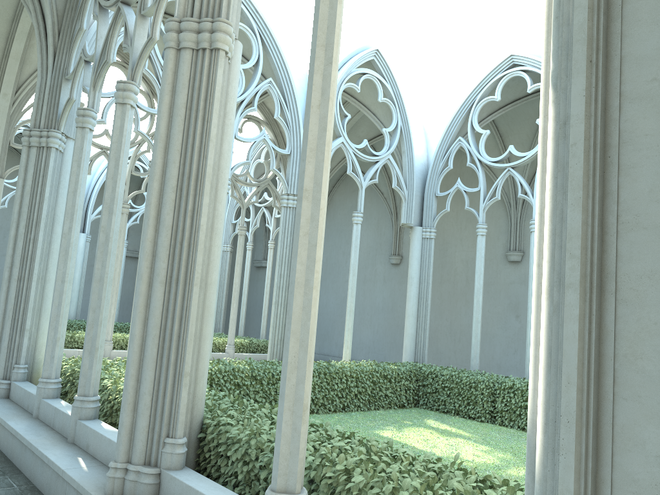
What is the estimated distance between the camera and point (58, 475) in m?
4.88

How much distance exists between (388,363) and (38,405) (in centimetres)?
701

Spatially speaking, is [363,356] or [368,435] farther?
[363,356]

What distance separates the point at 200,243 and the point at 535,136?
515 inches

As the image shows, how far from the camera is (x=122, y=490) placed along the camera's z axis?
418 centimetres

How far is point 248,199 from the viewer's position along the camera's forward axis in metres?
16.0

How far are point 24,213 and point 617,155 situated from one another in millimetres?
8017

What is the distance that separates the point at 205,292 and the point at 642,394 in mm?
3517

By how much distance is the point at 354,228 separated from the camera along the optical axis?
40.3ft

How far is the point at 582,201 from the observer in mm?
1801

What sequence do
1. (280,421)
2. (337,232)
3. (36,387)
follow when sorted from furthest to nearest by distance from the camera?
(337,232)
(36,387)
(280,421)

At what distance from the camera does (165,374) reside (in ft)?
14.0

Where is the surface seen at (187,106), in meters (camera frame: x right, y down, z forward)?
(-1.13, -1.12, 4.54)

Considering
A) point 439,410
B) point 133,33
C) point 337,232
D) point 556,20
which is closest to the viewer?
point 556,20

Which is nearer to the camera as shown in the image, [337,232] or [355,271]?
[355,271]

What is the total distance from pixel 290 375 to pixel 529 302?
9152mm

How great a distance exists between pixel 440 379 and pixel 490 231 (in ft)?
23.3

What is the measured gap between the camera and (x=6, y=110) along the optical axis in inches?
463

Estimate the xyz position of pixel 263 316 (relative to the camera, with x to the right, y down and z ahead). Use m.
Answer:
(-2.10, 2.20, 18.17)

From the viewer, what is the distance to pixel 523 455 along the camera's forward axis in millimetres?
7992

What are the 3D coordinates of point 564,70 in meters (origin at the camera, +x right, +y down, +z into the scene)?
(0.82, -0.62, 1.99)

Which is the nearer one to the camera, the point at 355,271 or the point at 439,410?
the point at 439,410

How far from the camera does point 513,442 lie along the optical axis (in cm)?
891
